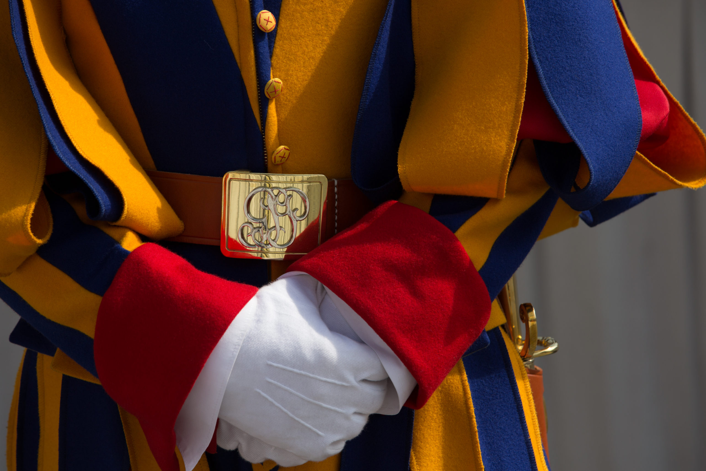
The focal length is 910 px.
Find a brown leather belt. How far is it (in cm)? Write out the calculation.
Location: (208, 204)
Edges: (162, 193), (371, 208)
Size in the image = sqrt((371 - 162)^2 + (208 - 193)^2) = 210 px
Physical size: about 16.7 cm
Depth = focal length * physical size / size in the image = 910 * 16.7 / 210 = 72.4 cm
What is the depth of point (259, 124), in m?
0.707
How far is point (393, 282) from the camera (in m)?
0.650
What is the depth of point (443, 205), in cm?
69.3
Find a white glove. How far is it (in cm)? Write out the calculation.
Location: (297, 380)
Edges: (287, 465), (310, 277)
Size in the image = sqrt((310 - 287)^2 + (465 - 277)^2) = 189 px
Physical size: about 13.2 cm
Depth = focal length * physical size / size in the image = 910 * 13.2 / 189 = 63.6 cm
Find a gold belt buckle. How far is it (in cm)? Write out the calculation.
Location: (271, 214)
Edges: (222, 222), (325, 205)
Size in the image = sqrt((325 - 222)^2 + (222 - 205)^2) = 104 px
Physical size: about 8.1 cm
Depth = focal length * physical size / size in the image = 910 * 8.1 / 104 = 70.9 cm
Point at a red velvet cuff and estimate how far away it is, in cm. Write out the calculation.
Location: (407, 287)
Edges: (352, 226), (462, 354)
Size in the image = sqrt((462 - 352)^2 + (354 - 226)^2) = 169 px
Physical size: about 12.1 cm
Depth = focal length * physical size / size in the image = 910 * 12.1 / 169 = 65.2 cm
